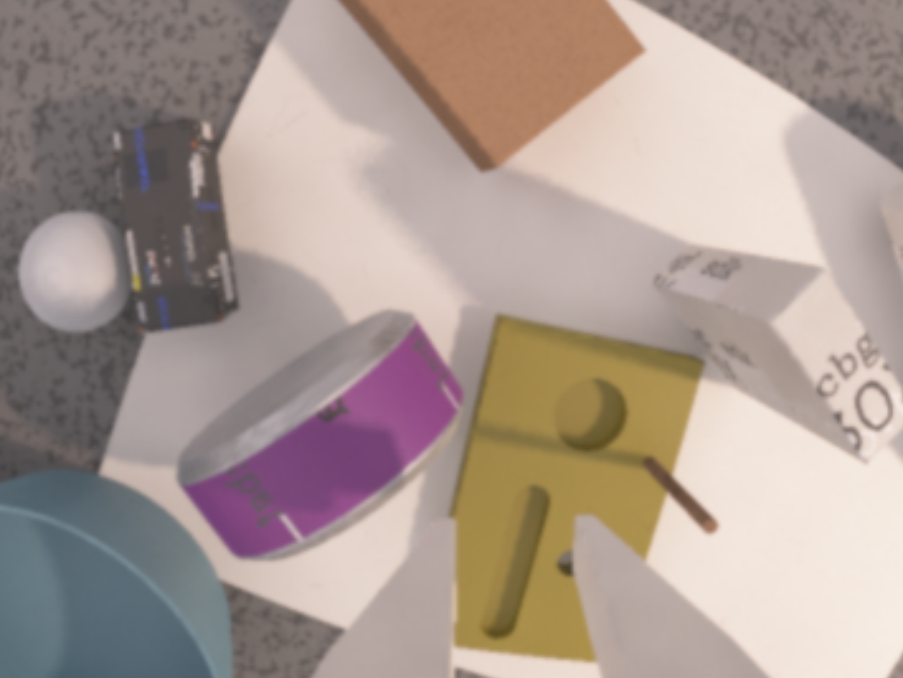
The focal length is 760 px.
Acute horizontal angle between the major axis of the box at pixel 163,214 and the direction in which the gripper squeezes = 83°
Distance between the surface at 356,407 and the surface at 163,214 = 90 millimetres
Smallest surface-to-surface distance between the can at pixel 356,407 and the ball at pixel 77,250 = 48 millimetres
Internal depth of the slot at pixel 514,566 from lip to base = 6 millimetres
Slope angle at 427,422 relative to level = 49°
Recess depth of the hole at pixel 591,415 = 8 millimetres
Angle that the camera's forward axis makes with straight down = 11°
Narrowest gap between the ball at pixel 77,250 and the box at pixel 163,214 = 5 millimetres
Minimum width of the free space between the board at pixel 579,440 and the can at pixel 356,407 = 18 millimetres
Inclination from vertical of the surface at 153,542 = 8°
